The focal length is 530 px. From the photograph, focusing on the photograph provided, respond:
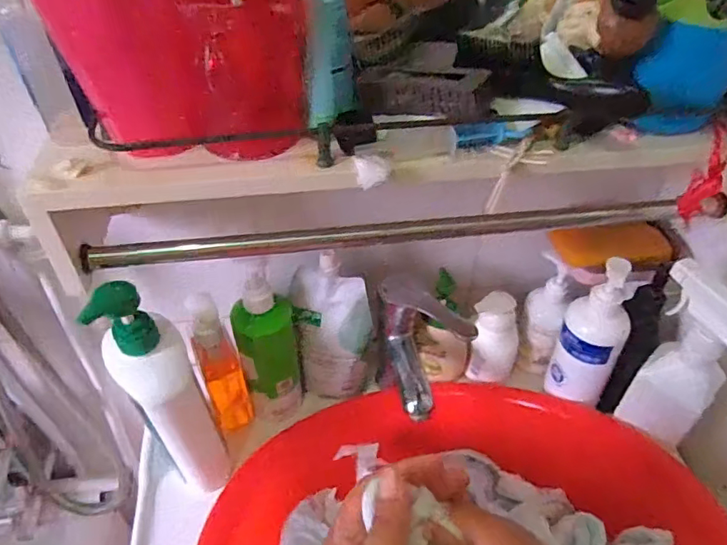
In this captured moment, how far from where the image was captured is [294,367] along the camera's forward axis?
0.598 meters

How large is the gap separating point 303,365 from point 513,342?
25.0cm

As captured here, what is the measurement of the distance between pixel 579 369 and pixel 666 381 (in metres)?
0.092

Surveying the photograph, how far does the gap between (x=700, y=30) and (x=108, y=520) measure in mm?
907

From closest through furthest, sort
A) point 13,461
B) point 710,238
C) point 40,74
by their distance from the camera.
1. point 40,74
2. point 710,238
3. point 13,461

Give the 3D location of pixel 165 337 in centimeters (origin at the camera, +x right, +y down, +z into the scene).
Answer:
(-17.5, 5.7, 46.8)

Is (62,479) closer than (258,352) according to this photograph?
No

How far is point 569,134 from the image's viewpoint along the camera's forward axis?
0.414 metres

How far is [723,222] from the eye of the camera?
53.1cm

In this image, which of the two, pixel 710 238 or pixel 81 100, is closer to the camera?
pixel 81 100

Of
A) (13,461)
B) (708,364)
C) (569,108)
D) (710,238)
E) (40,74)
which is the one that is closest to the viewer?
(40,74)

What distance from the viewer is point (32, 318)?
1.798ft

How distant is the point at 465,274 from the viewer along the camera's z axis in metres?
0.638

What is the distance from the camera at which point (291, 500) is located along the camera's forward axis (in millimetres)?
512

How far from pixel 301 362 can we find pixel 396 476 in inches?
12.97

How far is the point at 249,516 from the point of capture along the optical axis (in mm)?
474

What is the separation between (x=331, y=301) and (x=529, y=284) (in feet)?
0.805

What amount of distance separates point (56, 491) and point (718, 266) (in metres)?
0.824

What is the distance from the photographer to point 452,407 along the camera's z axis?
2.077 feet

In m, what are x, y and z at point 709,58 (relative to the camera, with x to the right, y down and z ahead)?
(0.249, -0.154, 0.382)

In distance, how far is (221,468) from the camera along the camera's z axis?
567mm

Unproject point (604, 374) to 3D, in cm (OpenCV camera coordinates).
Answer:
(25.6, 10.8, 56.4)

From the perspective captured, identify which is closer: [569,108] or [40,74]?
[40,74]
